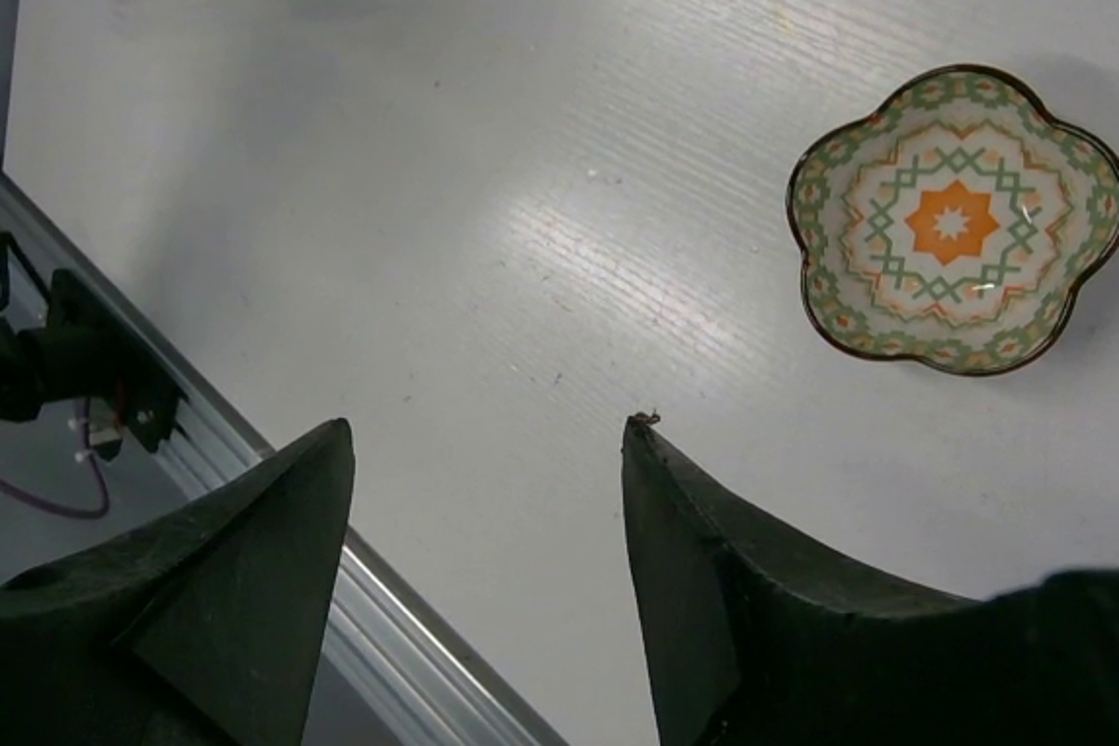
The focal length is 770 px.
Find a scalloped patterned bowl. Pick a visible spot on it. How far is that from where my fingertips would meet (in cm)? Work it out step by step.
Where the fingertips would meet: at (484, 439), depth ≈ 14.9 cm
Scalloped patterned bowl: at (953, 215), depth ≈ 27.7 cm
Ahead = object depth − fingertip depth = 27.7 − 14.9 = 12.8 cm
Right of the fingertips ≈ 16.6 cm
Down from the fingertips ≈ -6.5 cm
Straight-line distance = √(ahead² + right² + down²) = √(12.8² + 16.6² + (-6.5)²) = 21.9 cm
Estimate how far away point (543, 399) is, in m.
0.402
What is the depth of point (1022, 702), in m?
0.036
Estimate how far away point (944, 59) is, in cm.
27.6
